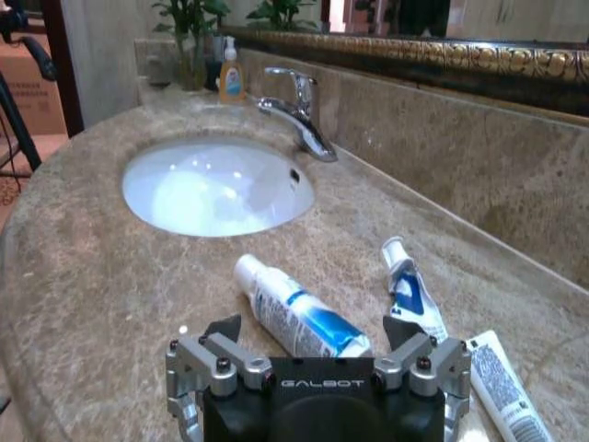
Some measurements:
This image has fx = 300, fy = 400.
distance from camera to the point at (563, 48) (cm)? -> 31.3
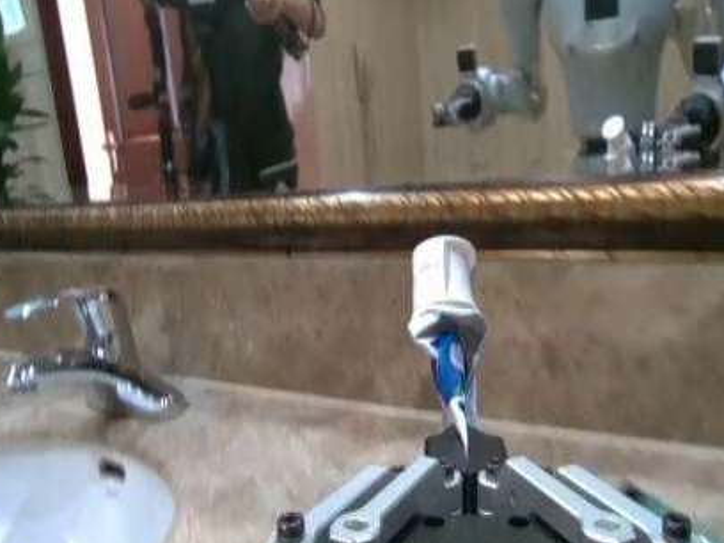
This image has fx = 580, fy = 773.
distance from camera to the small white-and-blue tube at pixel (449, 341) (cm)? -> 23.3
